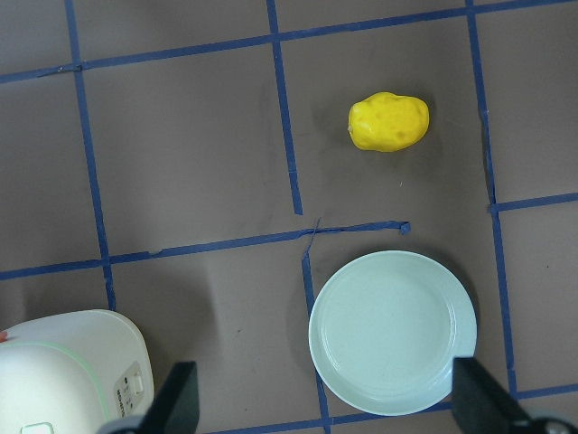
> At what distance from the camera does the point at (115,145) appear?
0.507 meters
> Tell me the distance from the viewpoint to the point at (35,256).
0.518 meters
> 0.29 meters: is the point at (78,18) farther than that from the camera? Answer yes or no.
yes
